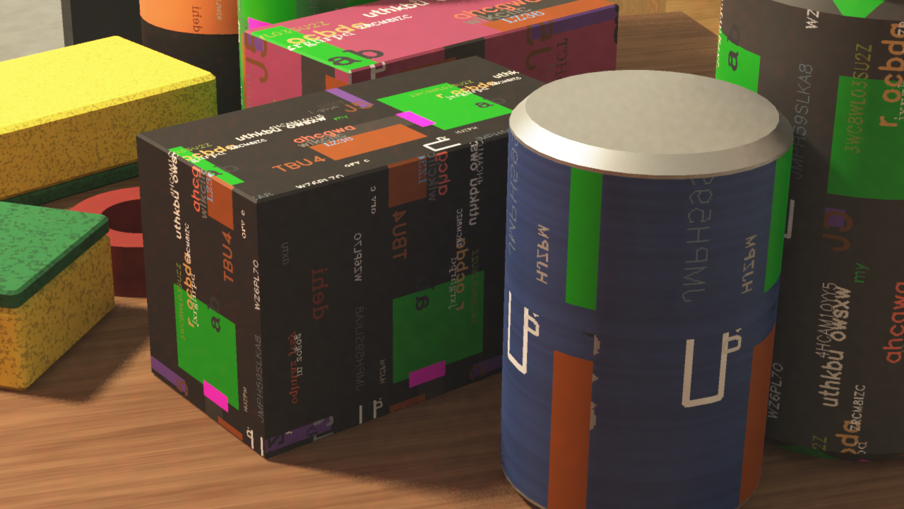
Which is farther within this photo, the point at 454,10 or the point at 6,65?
the point at 6,65

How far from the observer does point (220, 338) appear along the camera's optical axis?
50.5cm

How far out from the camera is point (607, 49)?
67.0 cm

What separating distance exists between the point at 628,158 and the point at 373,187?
0.313 ft

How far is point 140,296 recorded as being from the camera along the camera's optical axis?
0.60 meters

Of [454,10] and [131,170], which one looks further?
[131,170]

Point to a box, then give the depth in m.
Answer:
(331, 250), 0.491 m

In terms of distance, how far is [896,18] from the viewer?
44.6 cm

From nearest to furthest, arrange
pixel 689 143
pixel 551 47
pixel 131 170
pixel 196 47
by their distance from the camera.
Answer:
pixel 689 143, pixel 551 47, pixel 131 170, pixel 196 47

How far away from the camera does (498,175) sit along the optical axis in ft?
1.72

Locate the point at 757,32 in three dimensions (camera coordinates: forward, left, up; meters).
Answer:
(0.469, -0.083, 0.060)

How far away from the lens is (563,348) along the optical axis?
44.9 centimetres

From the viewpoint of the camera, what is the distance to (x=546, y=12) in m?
0.65

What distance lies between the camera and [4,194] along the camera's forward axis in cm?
66.1

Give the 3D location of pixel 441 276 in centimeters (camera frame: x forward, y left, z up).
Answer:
(52.1, 0.3, -0.7)

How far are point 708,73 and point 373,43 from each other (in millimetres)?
267

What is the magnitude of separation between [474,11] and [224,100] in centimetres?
15.3
